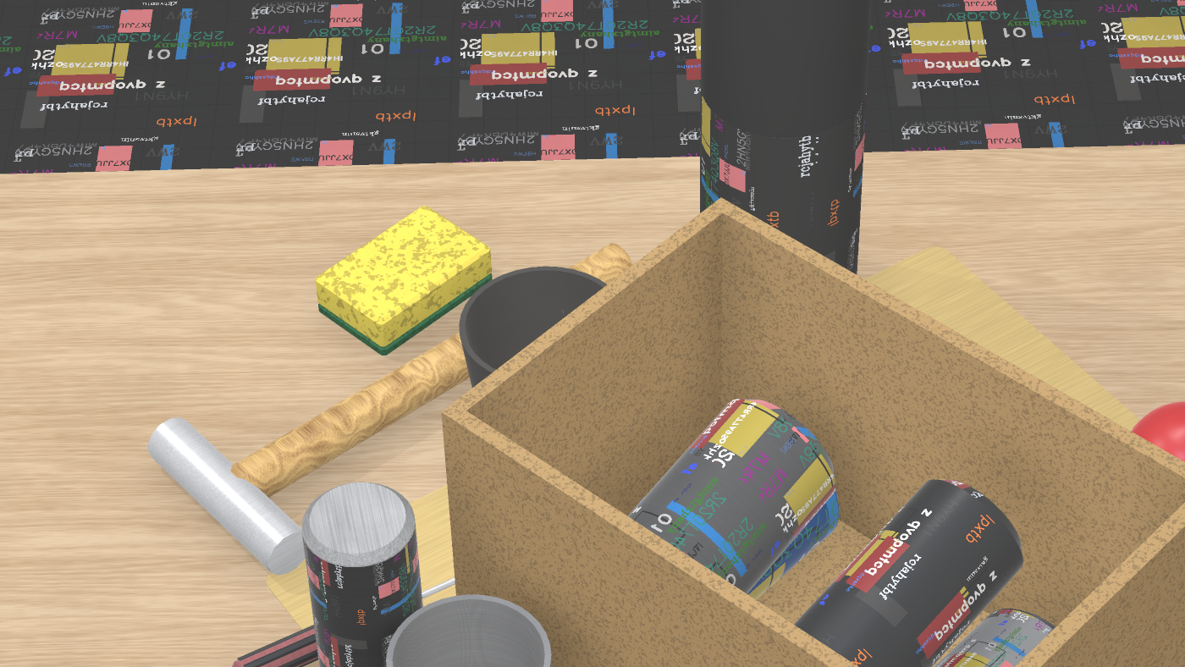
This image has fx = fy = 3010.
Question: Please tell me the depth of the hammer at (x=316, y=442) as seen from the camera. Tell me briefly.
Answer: Estimated at 5.2 ft.

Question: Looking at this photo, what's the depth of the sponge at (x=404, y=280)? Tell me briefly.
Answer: Roughly 5.5 ft from the viewpoint.

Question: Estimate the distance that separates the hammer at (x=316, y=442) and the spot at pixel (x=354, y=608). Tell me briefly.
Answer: Best guess: 0.7 ft.

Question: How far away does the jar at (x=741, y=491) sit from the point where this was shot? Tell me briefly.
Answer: Depth: 4.6 ft.

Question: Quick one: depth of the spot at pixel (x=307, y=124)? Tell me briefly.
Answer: The depth is 10.3 ft.

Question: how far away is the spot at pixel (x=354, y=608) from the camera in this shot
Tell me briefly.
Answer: I'd estimate 4.6 ft.

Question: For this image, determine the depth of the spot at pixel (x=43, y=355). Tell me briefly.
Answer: That's 5.5 ft.

